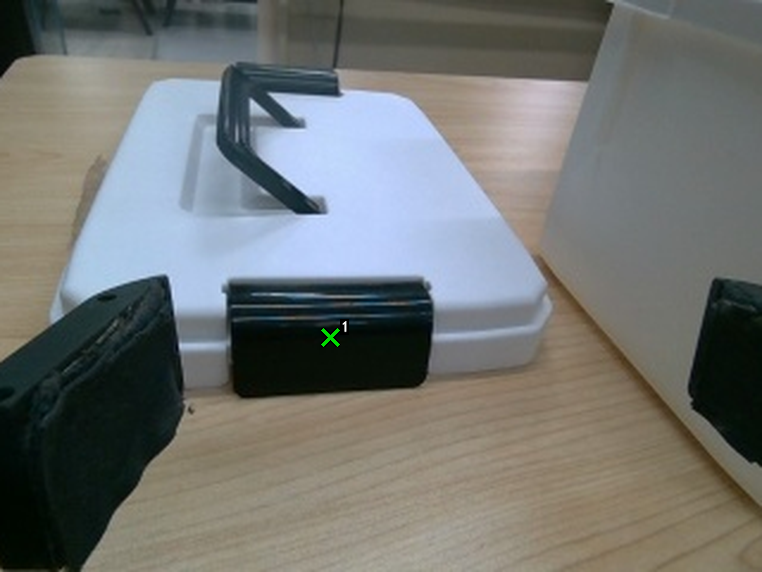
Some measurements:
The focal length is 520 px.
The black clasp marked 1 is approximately 0.038 m in width.
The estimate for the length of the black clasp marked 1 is 0.065 m.
